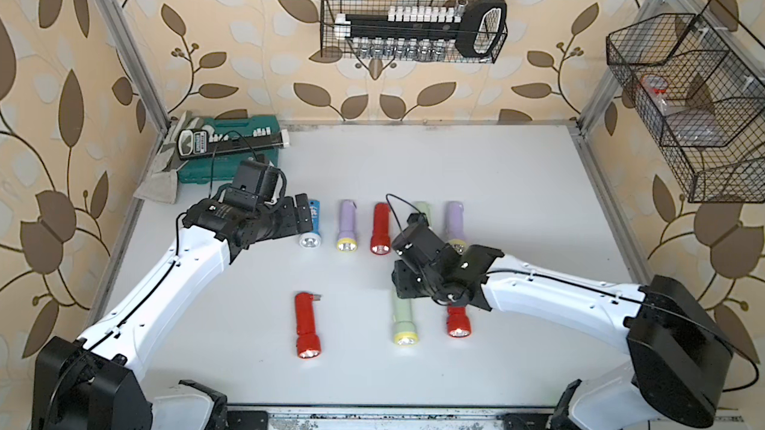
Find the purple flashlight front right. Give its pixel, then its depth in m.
(454, 211), 1.021 m
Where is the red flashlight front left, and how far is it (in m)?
(309, 344), 0.836 m
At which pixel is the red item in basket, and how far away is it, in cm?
(656, 86), 81.6 cm
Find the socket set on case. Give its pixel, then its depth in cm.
(189, 144), 109.6 cm
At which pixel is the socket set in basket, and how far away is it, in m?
(476, 27), 0.849 m
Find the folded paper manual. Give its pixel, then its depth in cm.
(161, 186), 109.3 cm
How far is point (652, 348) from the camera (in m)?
0.422
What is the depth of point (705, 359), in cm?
45.3
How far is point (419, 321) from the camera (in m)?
0.881
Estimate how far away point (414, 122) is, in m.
1.246
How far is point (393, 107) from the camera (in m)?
1.225
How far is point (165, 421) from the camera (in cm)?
54.2
